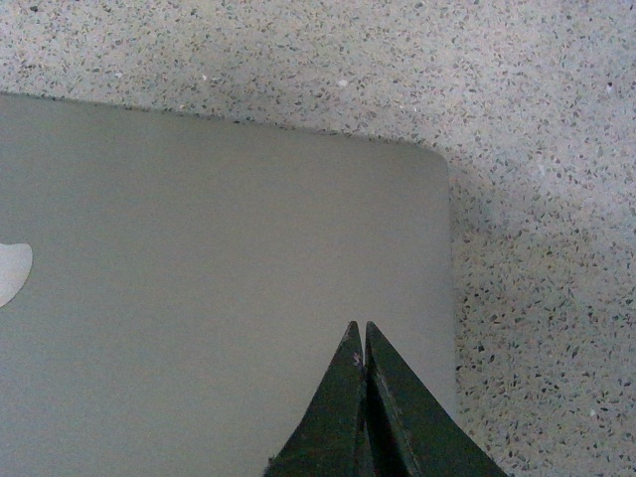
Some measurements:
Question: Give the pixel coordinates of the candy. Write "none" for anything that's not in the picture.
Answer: none

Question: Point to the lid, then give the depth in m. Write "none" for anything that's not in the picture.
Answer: x=220, y=258, 0.175 meters

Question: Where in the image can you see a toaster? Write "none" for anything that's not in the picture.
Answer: none

